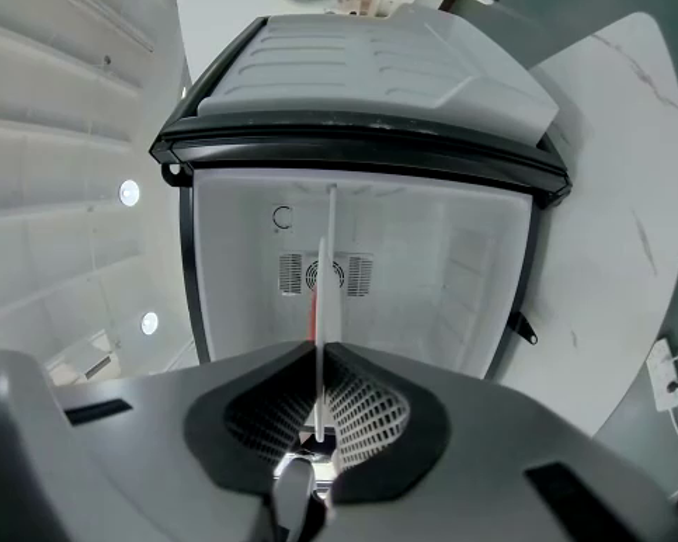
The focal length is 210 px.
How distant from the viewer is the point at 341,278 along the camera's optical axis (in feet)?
1.496

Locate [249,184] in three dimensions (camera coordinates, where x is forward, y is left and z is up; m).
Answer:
(0.213, 0.102, 0.096)

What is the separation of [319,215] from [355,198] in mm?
81

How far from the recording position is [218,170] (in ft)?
0.619

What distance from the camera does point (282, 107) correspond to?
14.2 centimetres

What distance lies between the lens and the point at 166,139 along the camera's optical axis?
0.134 m

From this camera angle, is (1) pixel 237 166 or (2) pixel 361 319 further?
(2) pixel 361 319

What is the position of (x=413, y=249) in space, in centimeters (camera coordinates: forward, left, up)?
(44.5, -16.1, 4.5)

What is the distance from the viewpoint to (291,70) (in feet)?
0.574

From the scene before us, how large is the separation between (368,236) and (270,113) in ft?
1.058

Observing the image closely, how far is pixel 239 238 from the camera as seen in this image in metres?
0.312

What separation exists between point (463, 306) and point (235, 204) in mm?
423

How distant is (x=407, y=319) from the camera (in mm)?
494

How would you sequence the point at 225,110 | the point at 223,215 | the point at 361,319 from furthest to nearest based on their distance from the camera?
1. the point at 361,319
2. the point at 223,215
3. the point at 225,110

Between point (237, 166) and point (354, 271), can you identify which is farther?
point (354, 271)

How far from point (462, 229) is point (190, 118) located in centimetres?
44.4

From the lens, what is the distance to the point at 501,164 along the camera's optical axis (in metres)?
0.169
